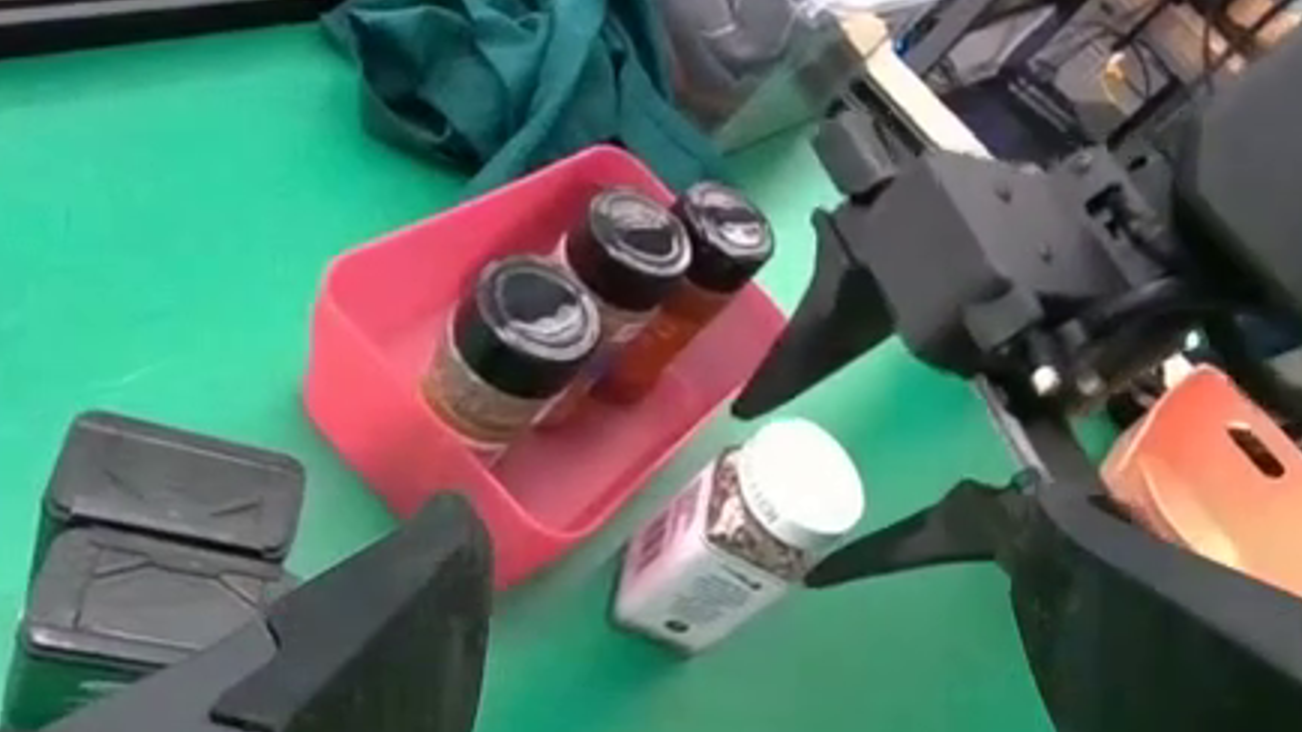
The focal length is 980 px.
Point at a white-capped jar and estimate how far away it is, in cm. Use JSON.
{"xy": [766, 508], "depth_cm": 31.5}
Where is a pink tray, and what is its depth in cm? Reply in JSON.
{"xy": [574, 469], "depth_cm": 41.8}
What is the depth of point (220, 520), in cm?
24.3
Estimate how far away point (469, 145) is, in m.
0.466
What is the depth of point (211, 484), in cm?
24.7
